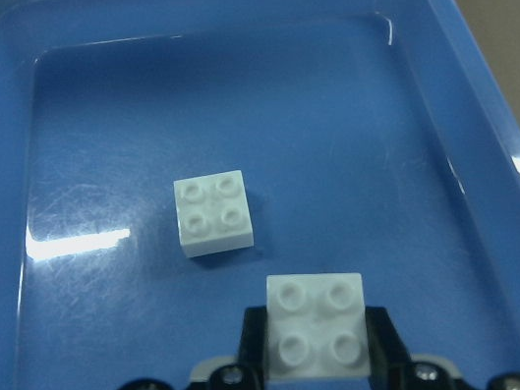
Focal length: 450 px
Question: I need to know which is nearer the camera, the tray at [329, 77] or the block at [211, 202].
Answer: block

Question: What does the block at [211, 202] measure across, in millimetres? Just the number.
Answer: 32

